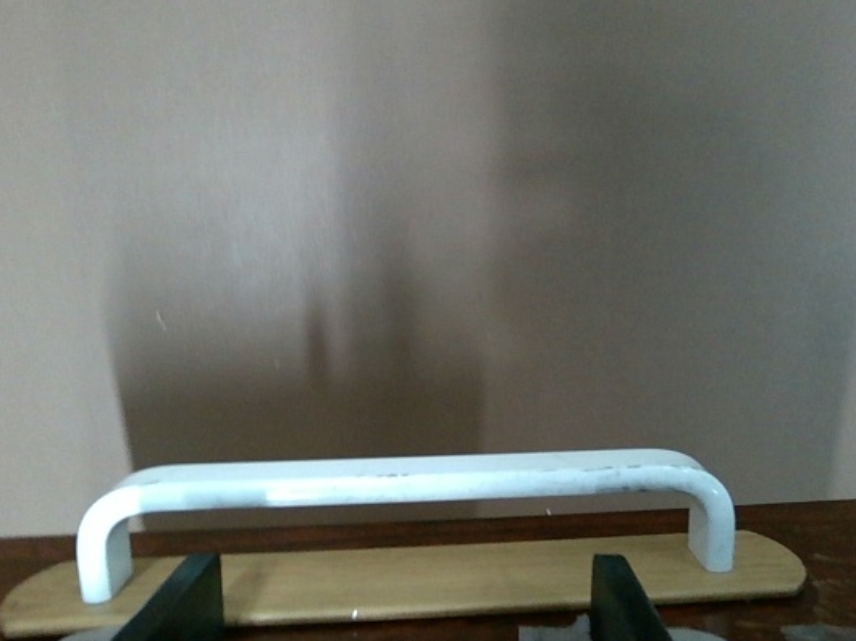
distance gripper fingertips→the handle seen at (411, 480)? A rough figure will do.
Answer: 1in
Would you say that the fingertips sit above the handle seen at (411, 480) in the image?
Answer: no
